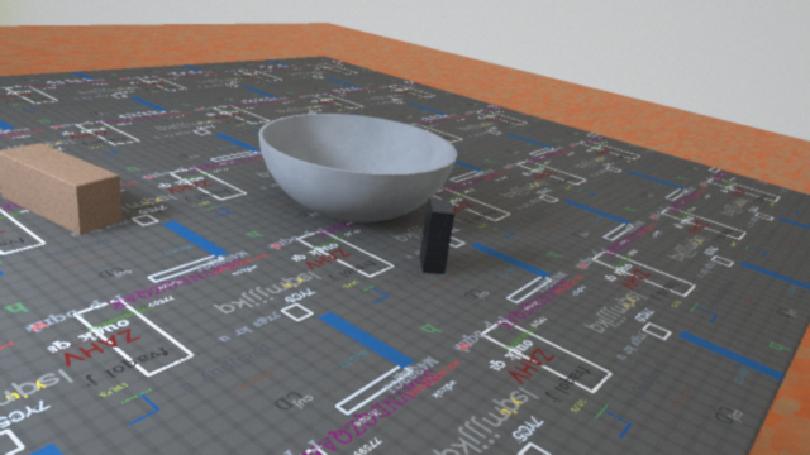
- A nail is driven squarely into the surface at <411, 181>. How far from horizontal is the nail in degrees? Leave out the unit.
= 9
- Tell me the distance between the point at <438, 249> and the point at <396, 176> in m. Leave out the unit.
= 0.074
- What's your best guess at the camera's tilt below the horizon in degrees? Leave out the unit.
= 24
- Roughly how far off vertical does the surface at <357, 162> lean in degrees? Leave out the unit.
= 43
